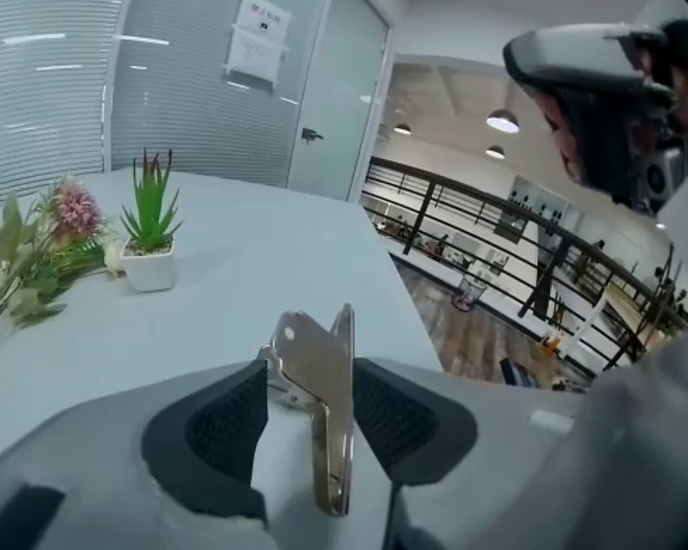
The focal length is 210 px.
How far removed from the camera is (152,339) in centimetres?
12.9

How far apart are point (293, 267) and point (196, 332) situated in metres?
0.156

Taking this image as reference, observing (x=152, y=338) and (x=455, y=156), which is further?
(x=455, y=156)

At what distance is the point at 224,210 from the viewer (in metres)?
0.395

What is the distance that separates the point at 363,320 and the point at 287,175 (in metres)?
1.399

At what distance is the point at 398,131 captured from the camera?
5.592m

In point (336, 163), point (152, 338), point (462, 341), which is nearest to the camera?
point (152, 338)

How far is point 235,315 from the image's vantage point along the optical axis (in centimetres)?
18.4

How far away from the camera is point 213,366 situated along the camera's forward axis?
13.6 centimetres

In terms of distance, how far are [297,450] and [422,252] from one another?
102.29 inches

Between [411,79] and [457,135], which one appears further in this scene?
[457,135]

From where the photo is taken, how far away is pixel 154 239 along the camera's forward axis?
15.2 centimetres

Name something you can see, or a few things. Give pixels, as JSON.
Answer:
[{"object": "bracket", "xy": [331, 443]}]

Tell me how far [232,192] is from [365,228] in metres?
0.385

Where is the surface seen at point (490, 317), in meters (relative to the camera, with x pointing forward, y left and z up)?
(1.858, -1.386, -0.409)

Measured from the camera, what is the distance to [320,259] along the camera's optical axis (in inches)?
12.81

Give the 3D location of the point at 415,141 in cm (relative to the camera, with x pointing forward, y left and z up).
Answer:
(558.0, -224.8, 389.7)

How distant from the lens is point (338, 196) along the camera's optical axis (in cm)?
204.6
